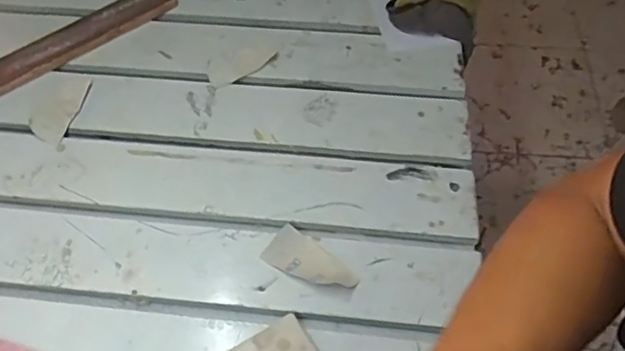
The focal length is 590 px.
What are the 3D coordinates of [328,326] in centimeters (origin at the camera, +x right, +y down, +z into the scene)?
(1.5, 15.6, 61.7)

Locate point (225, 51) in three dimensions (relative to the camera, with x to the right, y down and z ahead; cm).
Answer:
(-11.6, -16.4, 77.5)

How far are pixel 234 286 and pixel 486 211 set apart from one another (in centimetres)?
111.6

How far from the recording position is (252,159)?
0.706m

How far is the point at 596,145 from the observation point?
171.4 centimetres

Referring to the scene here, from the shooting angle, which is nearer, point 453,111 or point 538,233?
point 538,233

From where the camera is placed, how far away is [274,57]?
0.785 meters

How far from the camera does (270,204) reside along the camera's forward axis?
676 mm

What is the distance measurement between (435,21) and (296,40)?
0.188 metres

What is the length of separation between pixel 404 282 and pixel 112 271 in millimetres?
315

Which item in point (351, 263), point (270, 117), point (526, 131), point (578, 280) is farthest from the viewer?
point (526, 131)

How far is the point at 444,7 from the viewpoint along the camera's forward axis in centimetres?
82.6

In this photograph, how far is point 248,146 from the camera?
2.347ft

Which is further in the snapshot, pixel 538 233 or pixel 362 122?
pixel 362 122

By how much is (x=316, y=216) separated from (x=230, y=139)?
147 mm

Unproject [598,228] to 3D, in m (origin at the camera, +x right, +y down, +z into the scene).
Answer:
(0.166, 0.031, 0.368)

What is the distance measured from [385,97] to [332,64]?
0.081 m

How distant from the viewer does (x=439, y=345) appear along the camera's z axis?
1.068 feet

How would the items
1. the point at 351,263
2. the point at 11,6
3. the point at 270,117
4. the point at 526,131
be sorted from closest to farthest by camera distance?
the point at 351,263, the point at 270,117, the point at 11,6, the point at 526,131

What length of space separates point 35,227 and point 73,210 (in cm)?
4.6

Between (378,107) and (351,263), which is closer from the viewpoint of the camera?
(351,263)

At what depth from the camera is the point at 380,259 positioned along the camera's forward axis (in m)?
0.657

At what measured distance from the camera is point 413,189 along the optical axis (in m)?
0.701
